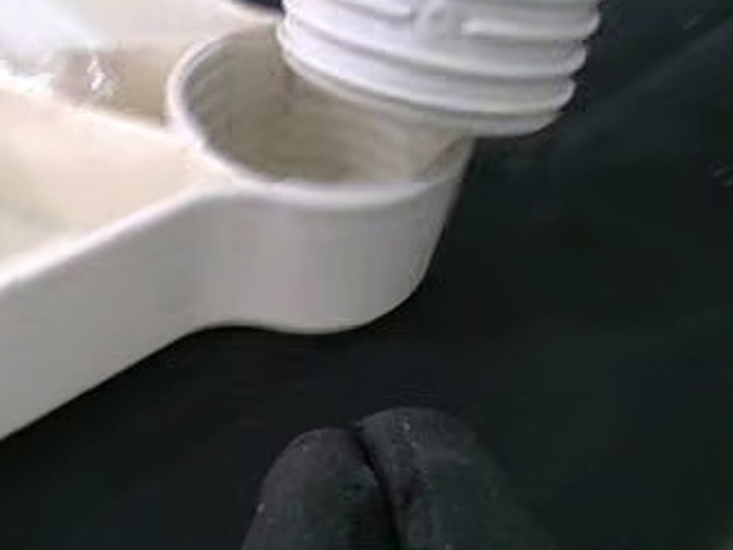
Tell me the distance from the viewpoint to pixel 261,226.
Estimated at 184 millimeters.
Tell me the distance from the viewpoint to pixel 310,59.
Estimated at 176 millimeters.
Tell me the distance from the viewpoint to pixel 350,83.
Estimated at 175 millimeters.
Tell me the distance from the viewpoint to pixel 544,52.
Estimated at 168 millimeters.
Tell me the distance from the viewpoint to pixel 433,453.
Estimated at 81 millimeters.
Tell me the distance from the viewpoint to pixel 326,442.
Estimated at 86 millimeters.
